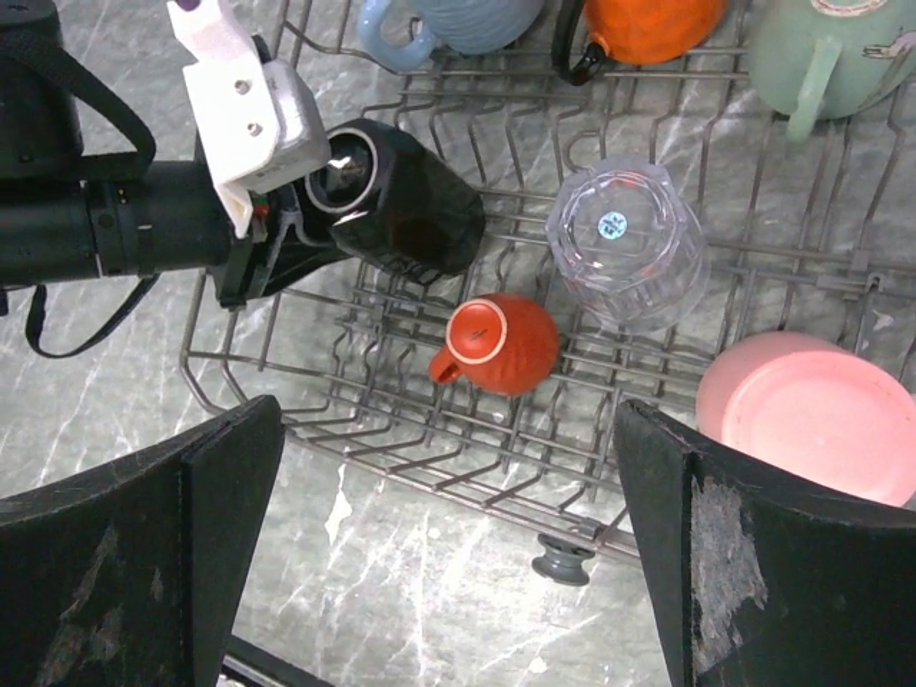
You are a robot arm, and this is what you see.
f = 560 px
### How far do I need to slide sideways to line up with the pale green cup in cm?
right: 17.5 cm

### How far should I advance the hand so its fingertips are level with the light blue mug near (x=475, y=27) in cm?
30.9 cm

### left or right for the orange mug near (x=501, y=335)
right

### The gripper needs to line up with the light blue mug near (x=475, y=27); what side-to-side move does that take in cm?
right: 0.7 cm

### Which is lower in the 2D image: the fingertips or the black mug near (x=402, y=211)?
the fingertips

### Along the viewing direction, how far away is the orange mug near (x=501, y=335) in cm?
31.4 cm

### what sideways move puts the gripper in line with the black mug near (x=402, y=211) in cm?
left: 3.3 cm

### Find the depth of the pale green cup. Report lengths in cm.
27.0 cm

